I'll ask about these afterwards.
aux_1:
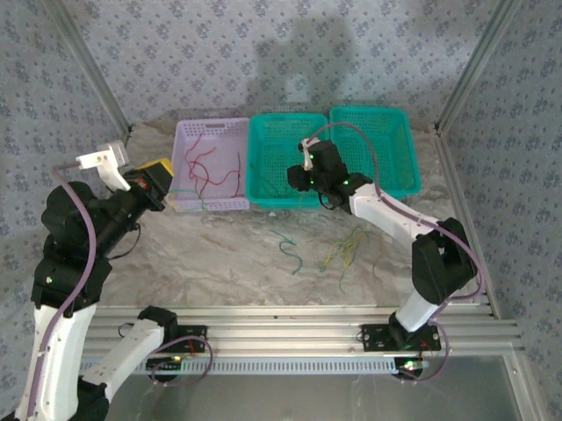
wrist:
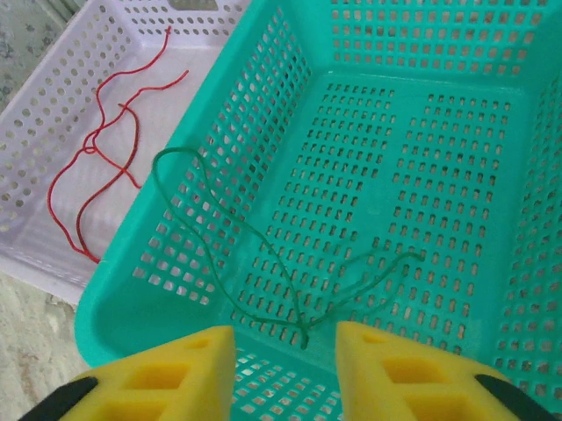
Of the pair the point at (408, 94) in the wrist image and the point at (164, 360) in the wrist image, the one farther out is the point at (408, 94) in the wrist image.
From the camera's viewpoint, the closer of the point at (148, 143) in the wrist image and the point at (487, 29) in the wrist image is the point at (487, 29) in the wrist image.
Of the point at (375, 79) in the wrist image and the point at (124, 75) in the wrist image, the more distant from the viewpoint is the point at (124, 75) in the wrist image.
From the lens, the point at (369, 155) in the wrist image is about 311 mm away.
